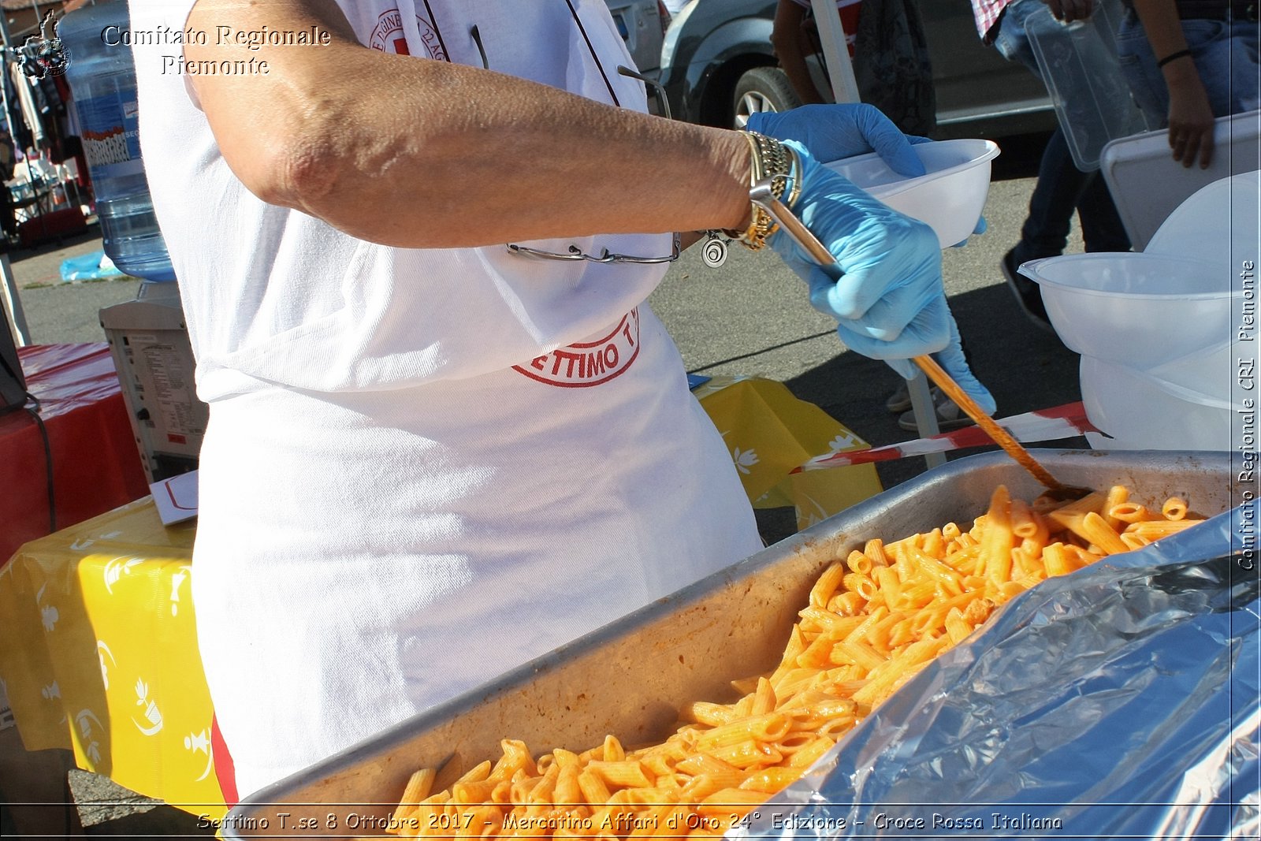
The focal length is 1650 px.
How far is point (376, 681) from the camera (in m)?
1.062
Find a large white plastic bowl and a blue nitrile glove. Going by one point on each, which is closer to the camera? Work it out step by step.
Large white plastic bowl: at (1136, 305), depth ≈ 122.2 cm
Blue nitrile glove: at (874, 273), depth ≈ 99.0 cm
Comparison: 99.0 < 122.2
Closer to the camera: blue nitrile glove
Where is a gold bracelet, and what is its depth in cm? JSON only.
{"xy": [781, 184], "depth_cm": 98.6}
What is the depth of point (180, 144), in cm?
103.0
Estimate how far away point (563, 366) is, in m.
1.091
